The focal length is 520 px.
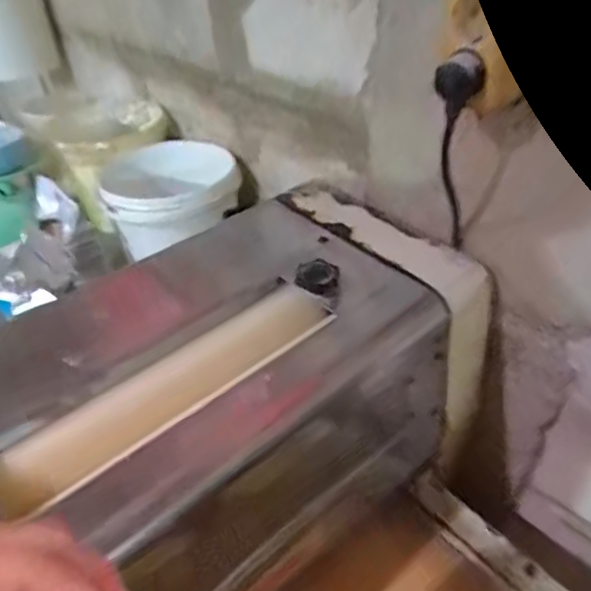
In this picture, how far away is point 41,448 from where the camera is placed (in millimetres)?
443

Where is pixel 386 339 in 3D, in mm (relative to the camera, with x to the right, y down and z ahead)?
(89, 43, 508)

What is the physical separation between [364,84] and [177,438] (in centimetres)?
44.9

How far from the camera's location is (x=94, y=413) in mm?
468

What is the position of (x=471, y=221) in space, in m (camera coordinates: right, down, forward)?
(0.193, -0.081, 0.565)

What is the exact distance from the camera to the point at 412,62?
0.546m

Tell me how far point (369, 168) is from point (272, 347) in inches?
10.48

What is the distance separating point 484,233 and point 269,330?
26.0cm

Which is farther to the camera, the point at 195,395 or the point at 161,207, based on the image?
the point at 161,207

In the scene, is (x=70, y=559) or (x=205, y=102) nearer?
(x=70, y=559)

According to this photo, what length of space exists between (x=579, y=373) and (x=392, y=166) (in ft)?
1.058

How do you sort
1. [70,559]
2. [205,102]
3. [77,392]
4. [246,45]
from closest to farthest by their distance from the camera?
1. [70,559]
2. [77,392]
3. [246,45]
4. [205,102]

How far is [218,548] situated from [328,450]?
0.424 feet

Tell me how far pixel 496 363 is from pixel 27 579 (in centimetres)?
55.8

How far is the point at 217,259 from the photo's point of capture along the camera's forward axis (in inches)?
23.06

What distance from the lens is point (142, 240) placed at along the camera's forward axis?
78.6cm

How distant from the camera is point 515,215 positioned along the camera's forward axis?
0.551 meters

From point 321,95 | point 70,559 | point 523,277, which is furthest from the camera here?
point 321,95

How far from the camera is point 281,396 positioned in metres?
0.454

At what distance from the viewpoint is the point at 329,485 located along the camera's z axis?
509 millimetres

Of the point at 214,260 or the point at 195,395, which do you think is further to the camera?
the point at 214,260

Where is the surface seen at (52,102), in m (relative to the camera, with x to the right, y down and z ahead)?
(-0.534, -0.424, 1.136)

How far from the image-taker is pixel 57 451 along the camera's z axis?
1.472ft
